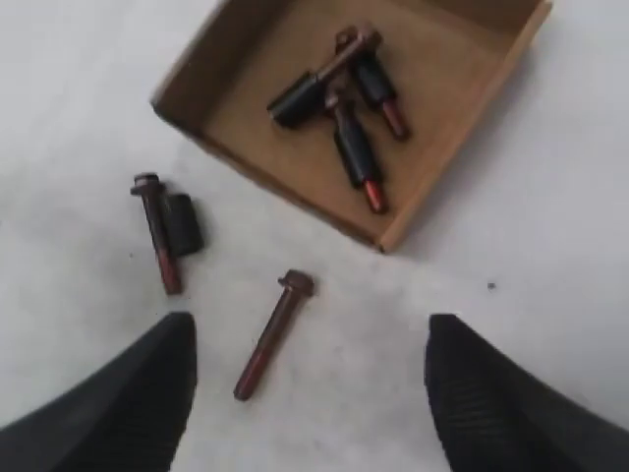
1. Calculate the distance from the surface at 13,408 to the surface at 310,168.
around 0.223 m
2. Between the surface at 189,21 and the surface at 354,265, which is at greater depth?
the surface at 189,21
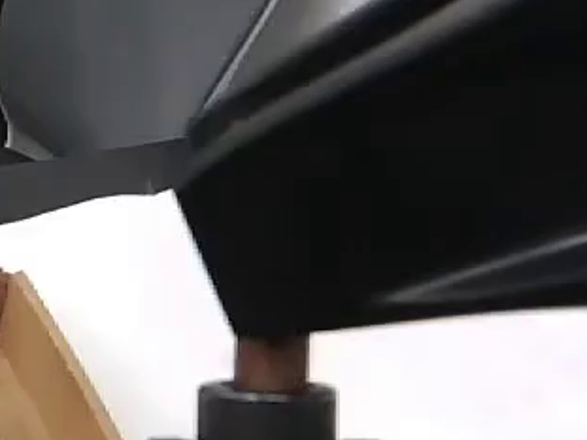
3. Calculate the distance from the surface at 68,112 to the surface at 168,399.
around 0.744 m
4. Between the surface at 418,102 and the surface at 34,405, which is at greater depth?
the surface at 34,405
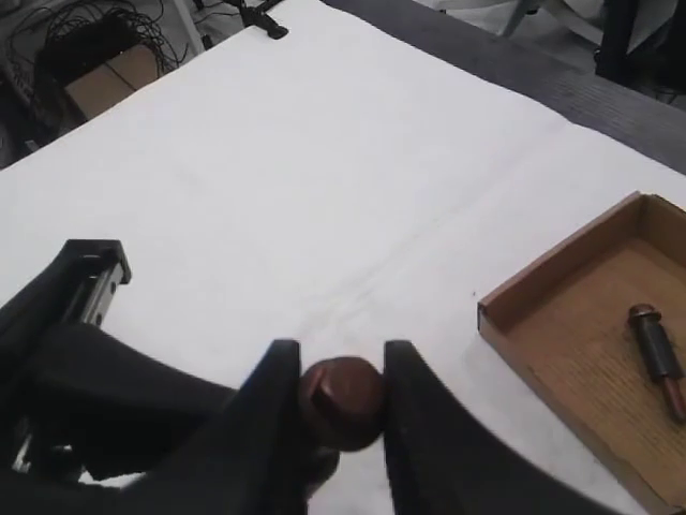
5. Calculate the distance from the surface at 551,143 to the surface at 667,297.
around 0.173 m
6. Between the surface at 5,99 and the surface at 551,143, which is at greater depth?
the surface at 5,99
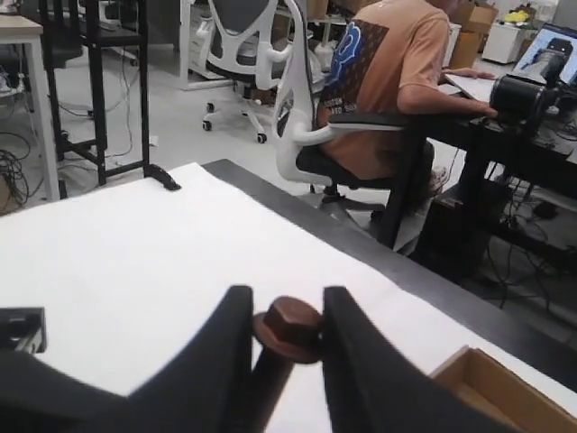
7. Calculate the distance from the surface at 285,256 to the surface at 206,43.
around 2.627 m
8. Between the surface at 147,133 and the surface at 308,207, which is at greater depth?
the surface at 147,133
